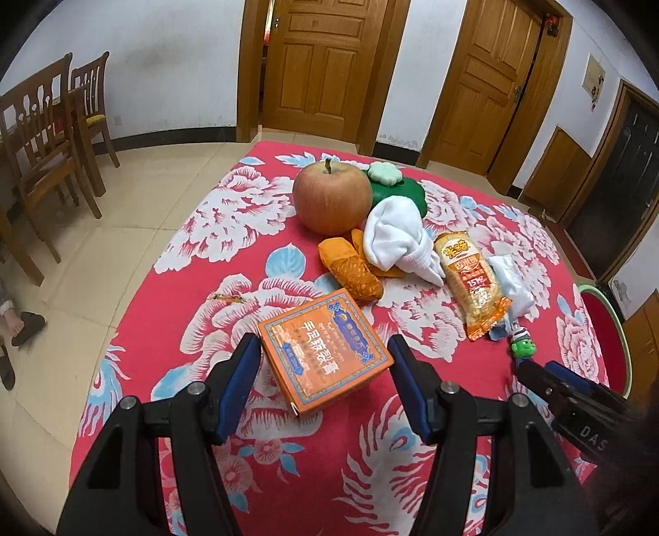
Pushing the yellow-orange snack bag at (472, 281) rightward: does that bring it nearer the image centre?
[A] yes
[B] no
B
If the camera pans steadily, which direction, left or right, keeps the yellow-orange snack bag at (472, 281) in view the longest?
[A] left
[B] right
B
